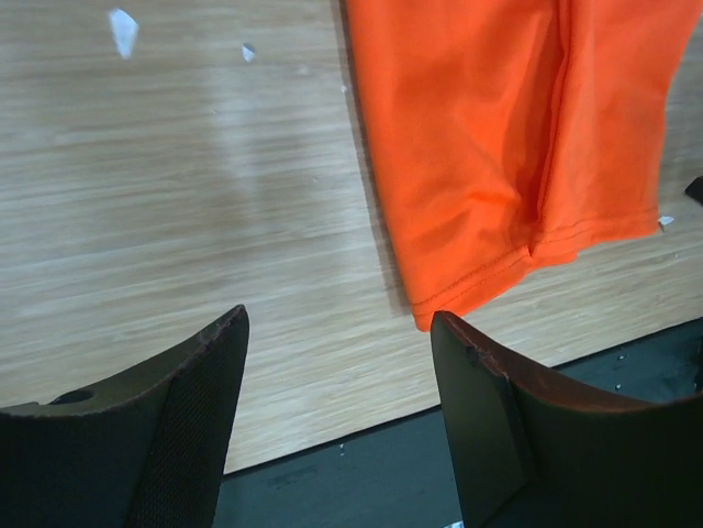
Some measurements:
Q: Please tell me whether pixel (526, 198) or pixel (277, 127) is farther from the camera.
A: pixel (526, 198)
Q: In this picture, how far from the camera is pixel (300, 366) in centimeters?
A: 23.7 centimeters
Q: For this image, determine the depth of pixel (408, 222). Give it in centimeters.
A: 21.4 centimeters
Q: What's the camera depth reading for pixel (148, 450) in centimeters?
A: 7.4 centimeters
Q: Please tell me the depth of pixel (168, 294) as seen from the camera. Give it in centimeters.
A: 20.0 centimeters
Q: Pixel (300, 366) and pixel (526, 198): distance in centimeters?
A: 15.4 centimeters
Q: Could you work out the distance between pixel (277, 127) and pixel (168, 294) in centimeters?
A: 9.2 centimeters
